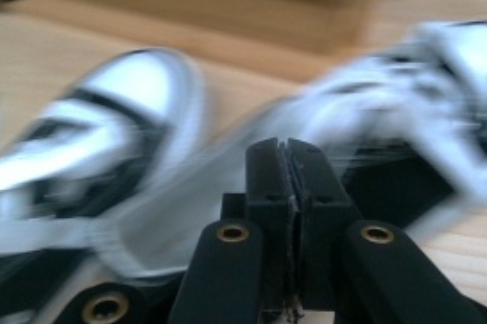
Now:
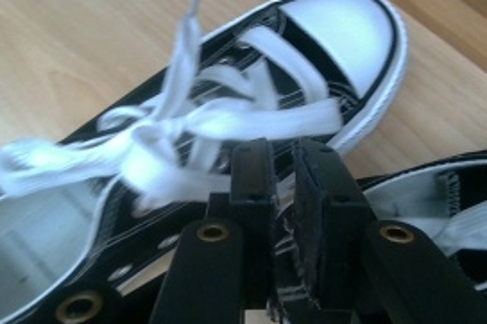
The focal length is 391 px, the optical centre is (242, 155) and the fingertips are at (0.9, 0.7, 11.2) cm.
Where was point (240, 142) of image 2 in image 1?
[56, 187]
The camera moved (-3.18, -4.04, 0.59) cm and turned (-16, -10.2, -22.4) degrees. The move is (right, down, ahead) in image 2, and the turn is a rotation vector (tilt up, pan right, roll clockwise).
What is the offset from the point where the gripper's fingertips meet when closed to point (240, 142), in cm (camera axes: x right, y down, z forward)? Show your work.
Same point in image 1: (56, 187)
Lens distortion: small
Without the rotation = (56, 187) rotated by (16, 10.2, 22.4) degrees = (151, 22)
Disparity in y = 22 − 142 = -120 px
Pixels from centre = 22 − 155 = -133 px
Depth = (focal length × move down − pixels from centre × move ahead) ÷ disparity = (391 × (-4.04) − (-133) × 0.59) ÷ (-120) = (-1579.64 − (-78.47)) ÷ (-120) = -1501.17 ÷ (-120) = 12.5 cm
Right of the camera = (x − centre x) × depth ÷ focal length = (240 − 242) × 12.5 ÷ 391 = -0.1 cm
Down from the camera = (y − centre y) × depth ÷ focal length = (142 − 155) × 12.5 ÷ 391 = -0.4 cm
From the fingertips = (right, down, depth) − fingertips = (-0.1, -0.4, 12.5) − (0.9, 0.7, 11.2) = (-1.0, -1.1, 1.3) cm
Between the fingers? no
